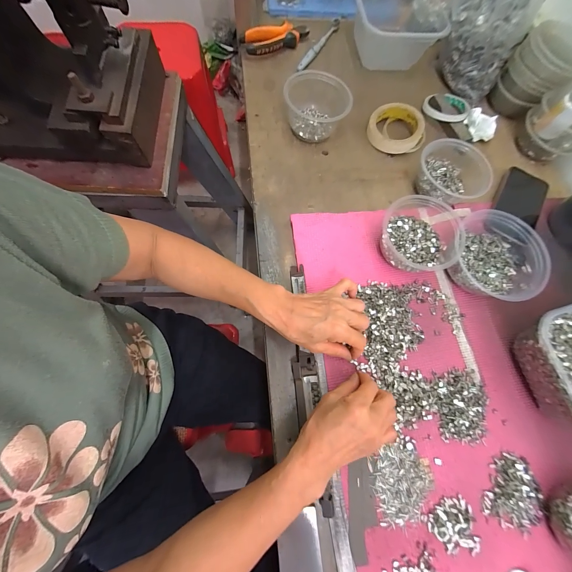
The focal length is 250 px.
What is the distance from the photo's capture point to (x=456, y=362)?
14.33 inches

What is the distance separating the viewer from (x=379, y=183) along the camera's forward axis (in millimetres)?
462

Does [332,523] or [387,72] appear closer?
[332,523]

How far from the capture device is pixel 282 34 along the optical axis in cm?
50.8

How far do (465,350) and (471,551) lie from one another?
0.235 metres

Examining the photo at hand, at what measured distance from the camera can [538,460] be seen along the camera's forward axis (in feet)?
1.094

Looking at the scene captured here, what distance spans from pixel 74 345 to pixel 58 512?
0.455 feet

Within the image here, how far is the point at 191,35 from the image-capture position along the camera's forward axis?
86.6 cm

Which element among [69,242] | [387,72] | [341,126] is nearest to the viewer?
[69,242]

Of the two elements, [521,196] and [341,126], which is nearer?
[341,126]

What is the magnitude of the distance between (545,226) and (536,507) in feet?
1.448

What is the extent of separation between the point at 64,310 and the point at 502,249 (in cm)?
57.3

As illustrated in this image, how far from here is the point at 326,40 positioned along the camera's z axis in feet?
1.774

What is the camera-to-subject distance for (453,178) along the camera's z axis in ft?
1.432

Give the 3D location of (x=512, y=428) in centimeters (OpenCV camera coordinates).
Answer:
(31.1, 19.6, 34.5)

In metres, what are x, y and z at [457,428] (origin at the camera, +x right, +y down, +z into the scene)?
(0.228, 0.190, 0.334)

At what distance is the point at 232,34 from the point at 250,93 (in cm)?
108.8

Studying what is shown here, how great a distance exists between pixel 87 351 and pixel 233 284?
0.517 ft

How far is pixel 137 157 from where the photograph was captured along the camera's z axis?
444 mm

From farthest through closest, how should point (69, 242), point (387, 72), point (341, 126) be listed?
point (387, 72) → point (341, 126) → point (69, 242)

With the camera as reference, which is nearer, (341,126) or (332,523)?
(332,523)

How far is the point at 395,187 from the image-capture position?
460 mm

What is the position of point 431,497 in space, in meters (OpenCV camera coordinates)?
(0.181, 0.262, 0.312)
